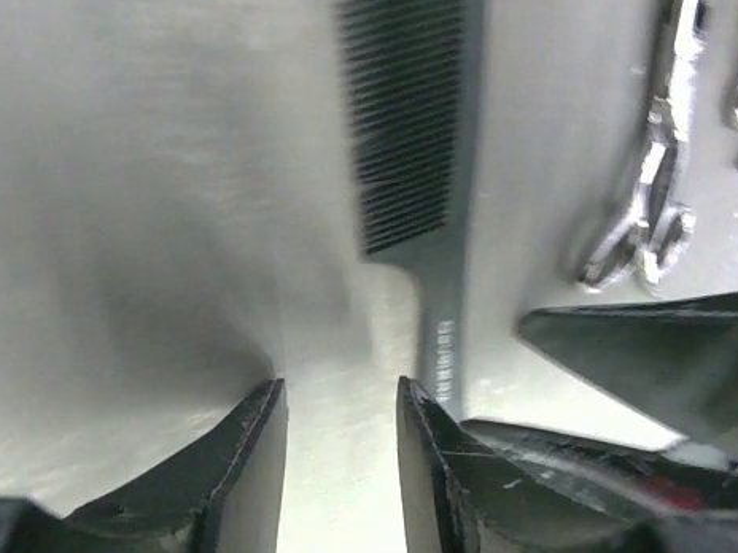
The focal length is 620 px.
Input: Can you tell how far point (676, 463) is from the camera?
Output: 0.13 m
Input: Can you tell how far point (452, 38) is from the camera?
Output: 0.14 m
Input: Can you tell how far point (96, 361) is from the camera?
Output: 0.12 m
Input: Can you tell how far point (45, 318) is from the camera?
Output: 0.11 m
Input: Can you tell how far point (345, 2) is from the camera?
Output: 0.12 m
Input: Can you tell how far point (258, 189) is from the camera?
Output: 0.12 m
